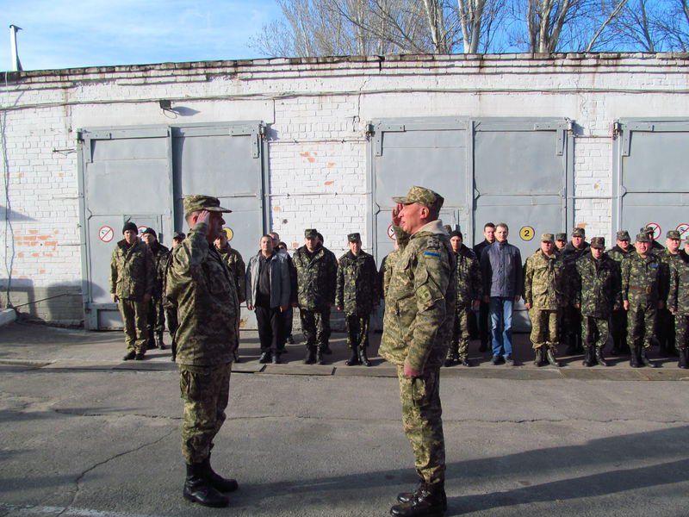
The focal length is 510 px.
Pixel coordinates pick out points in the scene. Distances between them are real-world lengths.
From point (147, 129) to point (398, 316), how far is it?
780cm

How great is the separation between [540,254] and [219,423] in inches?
211

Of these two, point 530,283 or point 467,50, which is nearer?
point 530,283

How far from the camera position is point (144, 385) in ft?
19.6

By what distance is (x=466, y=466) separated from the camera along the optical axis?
12.9 feet

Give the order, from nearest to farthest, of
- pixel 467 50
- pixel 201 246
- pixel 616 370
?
1. pixel 201 246
2. pixel 616 370
3. pixel 467 50

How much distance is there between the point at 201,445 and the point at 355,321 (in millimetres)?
3995

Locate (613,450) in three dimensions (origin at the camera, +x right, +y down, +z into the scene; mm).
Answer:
(2249, 1602, 4254)

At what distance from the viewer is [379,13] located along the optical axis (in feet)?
62.5

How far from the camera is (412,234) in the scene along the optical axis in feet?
11.2

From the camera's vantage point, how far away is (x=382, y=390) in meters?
5.89

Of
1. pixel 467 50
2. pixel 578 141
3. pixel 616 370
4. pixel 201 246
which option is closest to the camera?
pixel 201 246

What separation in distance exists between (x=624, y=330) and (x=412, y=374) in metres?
5.85

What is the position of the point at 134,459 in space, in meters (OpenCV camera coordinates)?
(-1.65, 1.58, 4.00)

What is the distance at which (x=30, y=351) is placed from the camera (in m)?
7.96

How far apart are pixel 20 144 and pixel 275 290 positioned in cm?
635

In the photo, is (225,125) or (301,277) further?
(225,125)

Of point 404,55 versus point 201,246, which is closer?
point 201,246

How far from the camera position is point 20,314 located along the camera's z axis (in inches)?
388

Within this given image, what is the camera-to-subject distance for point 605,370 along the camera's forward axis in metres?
6.78

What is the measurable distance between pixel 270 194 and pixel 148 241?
2.36 meters

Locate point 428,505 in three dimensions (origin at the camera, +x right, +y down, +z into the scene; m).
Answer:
(0.52, 1.53, 3.17)

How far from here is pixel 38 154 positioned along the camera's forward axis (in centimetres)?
971
